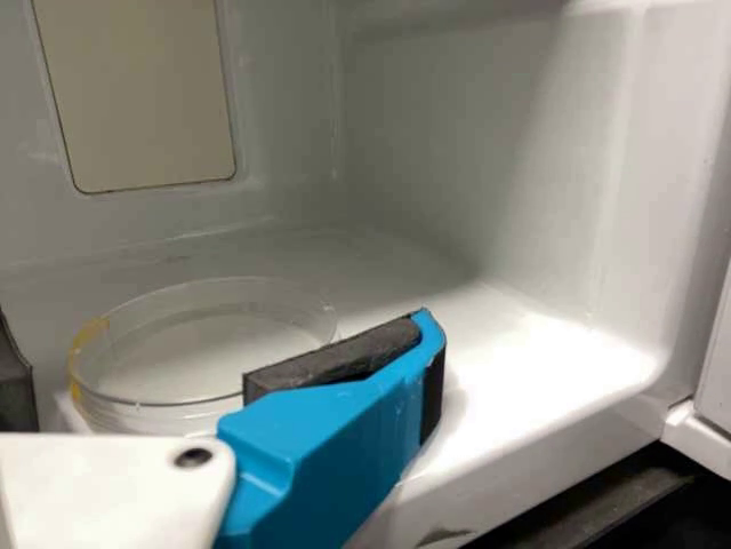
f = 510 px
At what distance from the camera does pixel (463, 307) appear?
Answer: 9.3 inches
Estimate the camera's range to the dish at (171, 332).
Answer: 8.8 inches
Give me the depth of pixel (215, 370).
Answer: 7.7 inches
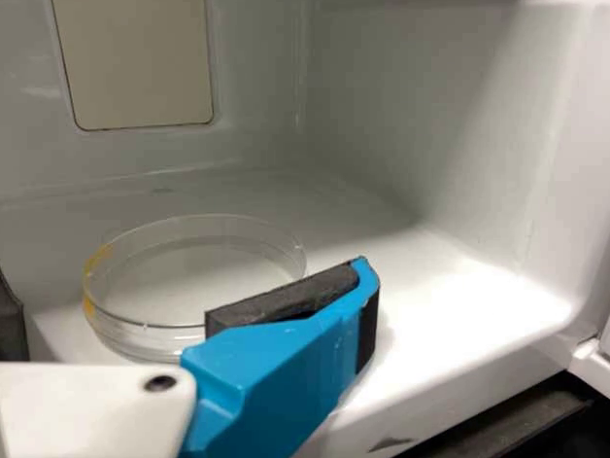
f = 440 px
At what distance from the camera does pixel (404, 195) appear?
Answer: 10.5 inches
Estimate the camera's range to the white chamber floor at (462, 287).
Answer: 8.1 inches
Give me the depth of pixel (119, 218).
Answer: 10.6 inches
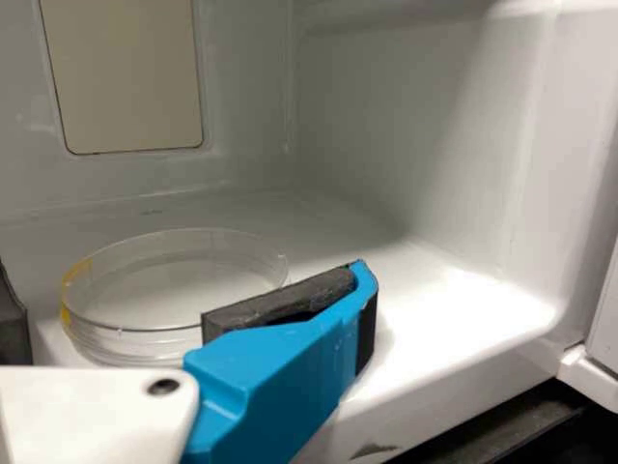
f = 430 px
At what distance from the camera does pixel (278, 82) appear?
Answer: 13.6 inches
Estimate the camera's range to the incubator at (435, 192).
Answer: 9.1 inches
Give me the depth of pixel (611, 296).
Answer: 6.7 inches
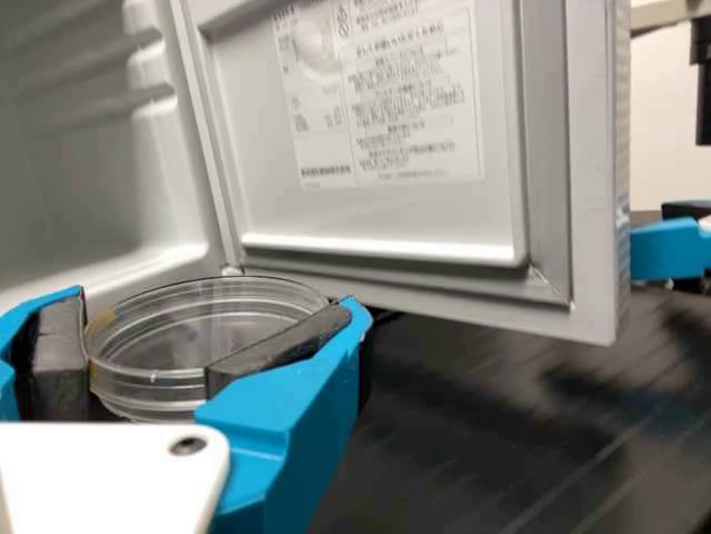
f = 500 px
At what distance from the camera does pixel (416, 376) appear?
Answer: 12.5 inches
Estimate the camera's range to the printed label at (379, 90).
Answer: 11.5 inches
Give me the depth of pixel (556, 354).
Answer: 12.5 inches
